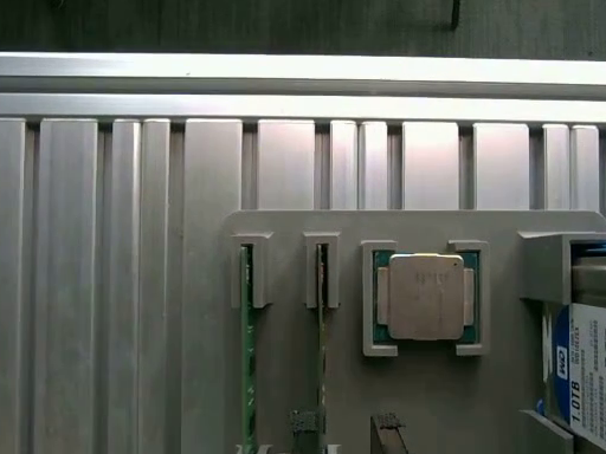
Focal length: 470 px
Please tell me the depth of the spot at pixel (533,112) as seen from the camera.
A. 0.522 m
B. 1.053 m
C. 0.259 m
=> C. 0.259 m
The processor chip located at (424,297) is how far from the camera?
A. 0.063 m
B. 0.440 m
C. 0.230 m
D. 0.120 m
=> C. 0.230 m
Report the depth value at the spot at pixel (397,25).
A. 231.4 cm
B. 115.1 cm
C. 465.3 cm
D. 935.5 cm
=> B. 115.1 cm
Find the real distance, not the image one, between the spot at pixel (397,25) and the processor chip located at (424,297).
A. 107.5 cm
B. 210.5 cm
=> A. 107.5 cm
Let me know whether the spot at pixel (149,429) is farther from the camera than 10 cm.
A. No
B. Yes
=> B. Yes
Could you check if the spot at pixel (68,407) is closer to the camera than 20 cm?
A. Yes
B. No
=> B. No
